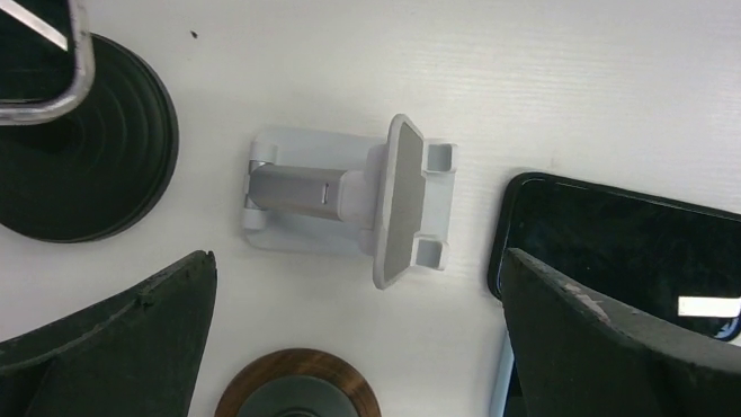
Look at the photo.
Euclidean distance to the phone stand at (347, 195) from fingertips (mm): 54
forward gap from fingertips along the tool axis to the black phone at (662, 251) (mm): 69
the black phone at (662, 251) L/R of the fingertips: right
